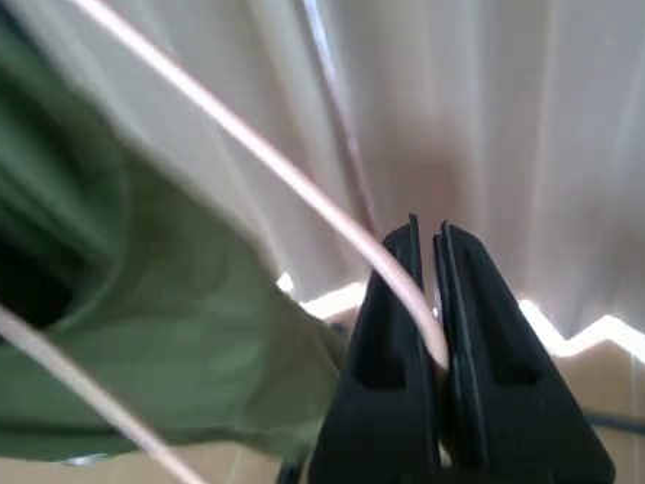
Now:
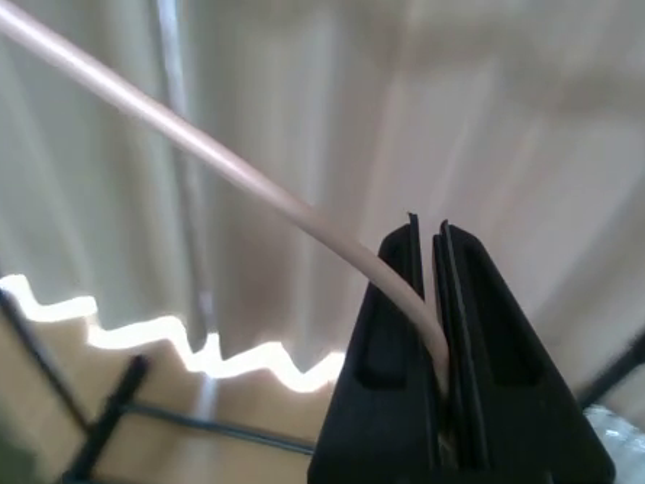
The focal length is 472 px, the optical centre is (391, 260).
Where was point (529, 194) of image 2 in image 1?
out of view
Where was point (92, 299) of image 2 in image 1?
[287, 275]
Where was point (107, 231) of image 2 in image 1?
[290, 210]
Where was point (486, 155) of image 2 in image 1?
out of view
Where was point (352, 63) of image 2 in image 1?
out of view
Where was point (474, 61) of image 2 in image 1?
out of view
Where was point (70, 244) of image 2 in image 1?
[262, 228]
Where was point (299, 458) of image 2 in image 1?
hidden
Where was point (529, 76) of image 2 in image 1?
out of view
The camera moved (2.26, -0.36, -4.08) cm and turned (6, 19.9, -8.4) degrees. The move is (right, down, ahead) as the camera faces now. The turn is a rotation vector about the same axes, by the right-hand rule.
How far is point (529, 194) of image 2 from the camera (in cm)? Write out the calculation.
Match in image 1: out of view, so can't triangulate
Estimated depth ≈ 70.2 cm
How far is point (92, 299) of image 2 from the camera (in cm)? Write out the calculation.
Match in image 1: (287, 275)
Lens distortion: small
With the camera's turn undone = (287, 275) rotated by (-6, -19.9, 8.4) degrees = (86, 300)
Shift in x = 86 - 92 = -6 px, too small to triangulate
Estimated depth ≈ 92.3 cm
